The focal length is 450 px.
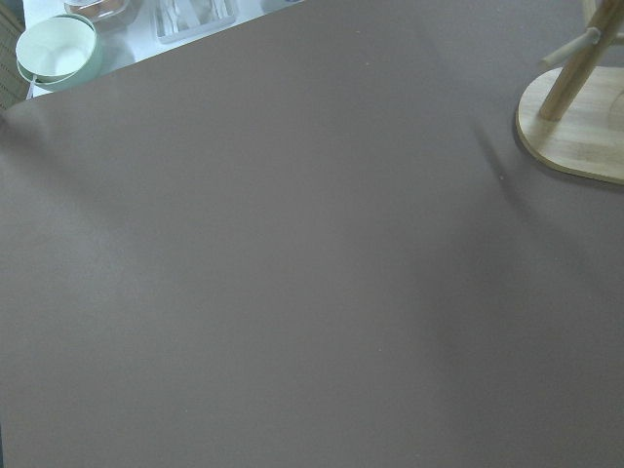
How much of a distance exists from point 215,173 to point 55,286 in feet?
0.743

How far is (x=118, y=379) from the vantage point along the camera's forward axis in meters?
0.478

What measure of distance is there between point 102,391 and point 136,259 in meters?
0.144

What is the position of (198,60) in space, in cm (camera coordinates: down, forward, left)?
(-23.1, 59.6, 15.0)

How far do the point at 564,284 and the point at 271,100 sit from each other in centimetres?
38.4

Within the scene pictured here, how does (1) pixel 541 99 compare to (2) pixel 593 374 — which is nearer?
(2) pixel 593 374

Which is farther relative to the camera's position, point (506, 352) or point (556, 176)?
point (556, 176)

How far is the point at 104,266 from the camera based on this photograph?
20.56 inches

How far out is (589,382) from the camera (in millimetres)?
413

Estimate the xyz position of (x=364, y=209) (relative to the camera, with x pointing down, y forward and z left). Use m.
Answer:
(-0.030, 0.497, -0.057)

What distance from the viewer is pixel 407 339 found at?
448 millimetres

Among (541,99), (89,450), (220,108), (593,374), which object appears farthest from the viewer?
(220,108)

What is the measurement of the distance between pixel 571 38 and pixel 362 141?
0.274 meters

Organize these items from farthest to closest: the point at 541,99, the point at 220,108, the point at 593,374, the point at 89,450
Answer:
the point at 220,108
the point at 541,99
the point at 89,450
the point at 593,374

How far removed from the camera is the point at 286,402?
1.465 ft

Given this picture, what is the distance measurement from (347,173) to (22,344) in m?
0.413

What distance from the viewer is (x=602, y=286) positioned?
437mm

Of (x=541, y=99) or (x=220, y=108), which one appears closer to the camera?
(x=541, y=99)

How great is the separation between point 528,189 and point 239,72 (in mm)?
373

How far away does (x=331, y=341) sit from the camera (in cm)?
45.8

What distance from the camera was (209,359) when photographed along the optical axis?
471 mm

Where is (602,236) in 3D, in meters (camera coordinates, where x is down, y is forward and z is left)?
(0.000, 0.452, -0.289)

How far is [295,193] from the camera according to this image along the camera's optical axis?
51.5 centimetres
